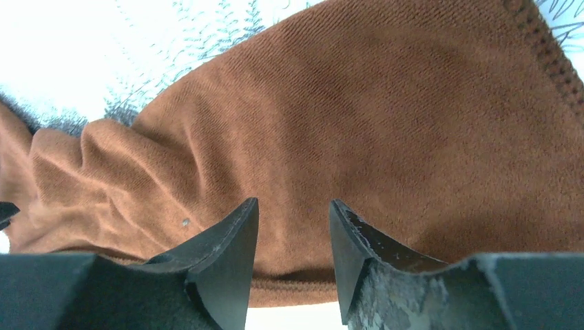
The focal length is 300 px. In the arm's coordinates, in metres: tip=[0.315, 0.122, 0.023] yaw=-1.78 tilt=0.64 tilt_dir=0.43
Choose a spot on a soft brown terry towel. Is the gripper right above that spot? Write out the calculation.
Soft brown terry towel: pixel (394, 106)
Spot straight below the gripper: (308, 186)
Offset right in the picture ≈ 0.041 m
Offset up in the picture ≈ 0.048 m
Picture right, in the arm's axes = (cos(yaw), sin(yaw)) = (cos(-1.78), sin(-1.78)) = (-0.208, -0.978)
Picture up, in the arm's axes = (-sin(yaw), cos(yaw)) = (0.978, -0.208)
Move = offset right × picture right + offset up × picture up = 0.041 × (-0.208, -0.978) + 0.048 × (0.978, -0.208) = (0.038, -0.050) m
Target = tip + move = (0.315, 0.122) + (0.038, -0.050) = (0.353, 0.072) m
Length of the move = √(0.038² + (-0.050)²) = 0.063 m
Lined up (within 0.02 m)? 0.063 ≥ 0.02, so no
